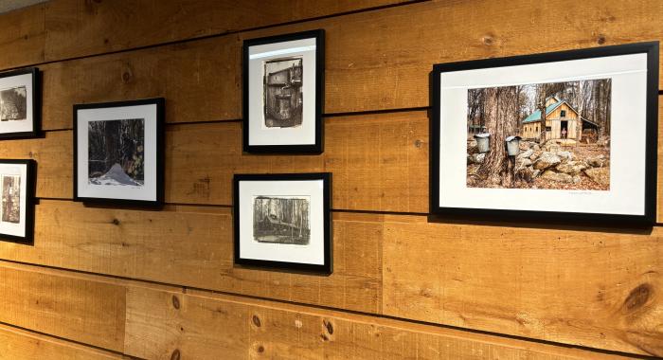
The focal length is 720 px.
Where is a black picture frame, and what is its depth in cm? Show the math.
Location: (554, 216)
Edge pixels: (431, 153), (656, 125)
Size in pixels = sqrt((656 - 431)^2 + (153 - 125)^2) = 227 px
Physical size: about 59.5 cm
Distance = focal length * physical size / size in pixels = 720 * 59.5 / 227 = 188.7 cm
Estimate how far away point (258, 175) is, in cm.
239.1
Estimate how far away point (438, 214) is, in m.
2.092
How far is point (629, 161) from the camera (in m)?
1.864
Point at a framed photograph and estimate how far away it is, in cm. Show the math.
Location: (547, 135)
Edge pixels: (432, 145), (655, 128)
Size in pixels = sqrt((655 - 432)^2 + (145 - 128)^2) = 224 px
Physical size: about 60.5 cm
Distance = focal length * physical size / size in pixels = 720 * 60.5 / 224 = 194.5 cm
